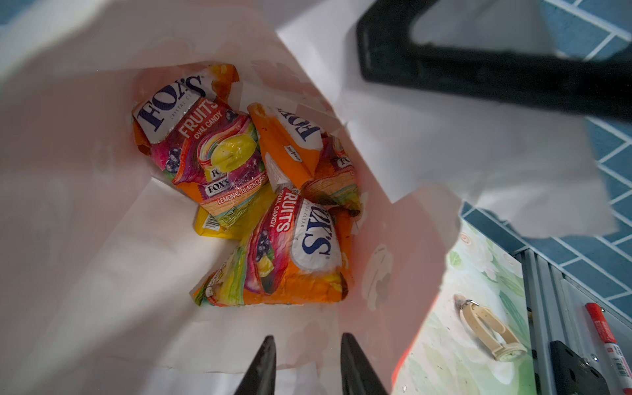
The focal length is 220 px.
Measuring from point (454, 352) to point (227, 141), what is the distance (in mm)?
341

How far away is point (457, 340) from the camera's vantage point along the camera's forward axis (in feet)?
0.900

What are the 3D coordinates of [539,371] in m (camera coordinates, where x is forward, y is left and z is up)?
(0.293, -0.310, -0.191)

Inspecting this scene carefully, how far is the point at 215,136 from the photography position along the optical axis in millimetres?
219

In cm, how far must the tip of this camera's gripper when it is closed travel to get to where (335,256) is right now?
6.5

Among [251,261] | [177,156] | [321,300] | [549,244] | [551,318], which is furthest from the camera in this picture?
[549,244]

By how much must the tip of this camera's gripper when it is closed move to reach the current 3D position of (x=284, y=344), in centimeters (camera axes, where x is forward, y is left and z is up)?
(10.8, 2.0, -5.9)

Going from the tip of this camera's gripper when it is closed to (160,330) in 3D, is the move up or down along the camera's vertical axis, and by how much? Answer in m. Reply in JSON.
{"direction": "down", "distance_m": 0.035}

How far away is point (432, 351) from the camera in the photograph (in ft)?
0.835

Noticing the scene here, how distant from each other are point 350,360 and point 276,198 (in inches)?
5.04

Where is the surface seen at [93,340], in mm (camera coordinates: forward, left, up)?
(161, 156, -84)

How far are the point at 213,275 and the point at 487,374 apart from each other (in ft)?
1.087

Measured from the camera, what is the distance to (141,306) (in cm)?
18.2

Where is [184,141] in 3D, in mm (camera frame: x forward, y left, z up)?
(214, 119, 67)

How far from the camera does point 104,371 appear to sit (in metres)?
0.153

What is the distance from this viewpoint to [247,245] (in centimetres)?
18.0

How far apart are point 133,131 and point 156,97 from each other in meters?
0.038

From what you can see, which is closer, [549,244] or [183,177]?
[183,177]

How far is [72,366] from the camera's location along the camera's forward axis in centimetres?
15.0

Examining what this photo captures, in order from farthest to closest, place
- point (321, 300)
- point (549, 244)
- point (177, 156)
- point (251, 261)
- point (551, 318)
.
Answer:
1. point (549, 244)
2. point (551, 318)
3. point (177, 156)
4. point (251, 261)
5. point (321, 300)

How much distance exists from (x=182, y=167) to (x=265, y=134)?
0.092 m

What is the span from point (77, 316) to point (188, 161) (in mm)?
143

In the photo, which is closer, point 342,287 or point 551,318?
point 342,287

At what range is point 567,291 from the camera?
0.426 metres

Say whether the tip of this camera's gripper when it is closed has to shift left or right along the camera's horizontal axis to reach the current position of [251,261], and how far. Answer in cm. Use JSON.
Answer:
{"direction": "left", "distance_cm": 4.2}

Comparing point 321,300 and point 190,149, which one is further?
point 190,149

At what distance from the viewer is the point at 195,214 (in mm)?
248
